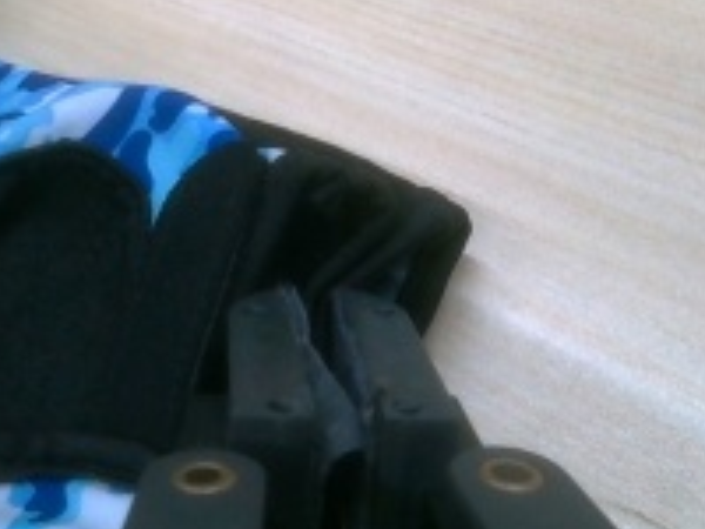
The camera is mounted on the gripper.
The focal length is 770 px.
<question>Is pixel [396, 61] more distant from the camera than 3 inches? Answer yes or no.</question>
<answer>yes</answer>
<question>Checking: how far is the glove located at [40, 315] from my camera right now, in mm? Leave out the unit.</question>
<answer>103</answer>
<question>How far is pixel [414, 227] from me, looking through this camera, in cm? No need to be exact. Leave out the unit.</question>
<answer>10</answer>
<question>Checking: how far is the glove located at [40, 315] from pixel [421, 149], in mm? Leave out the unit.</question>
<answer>73</answer>
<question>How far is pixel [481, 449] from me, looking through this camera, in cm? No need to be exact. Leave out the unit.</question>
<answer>8</answer>
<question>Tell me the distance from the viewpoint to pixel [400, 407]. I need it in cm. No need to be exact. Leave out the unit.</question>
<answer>8</answer>
